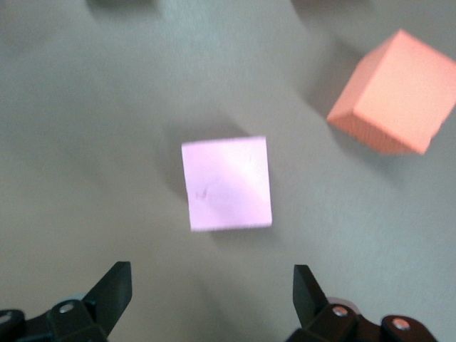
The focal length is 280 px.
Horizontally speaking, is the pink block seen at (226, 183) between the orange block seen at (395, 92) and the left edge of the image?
Yes.
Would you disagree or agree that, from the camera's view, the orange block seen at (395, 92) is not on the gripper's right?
Disagree.
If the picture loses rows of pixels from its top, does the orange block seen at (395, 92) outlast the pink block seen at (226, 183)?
No.
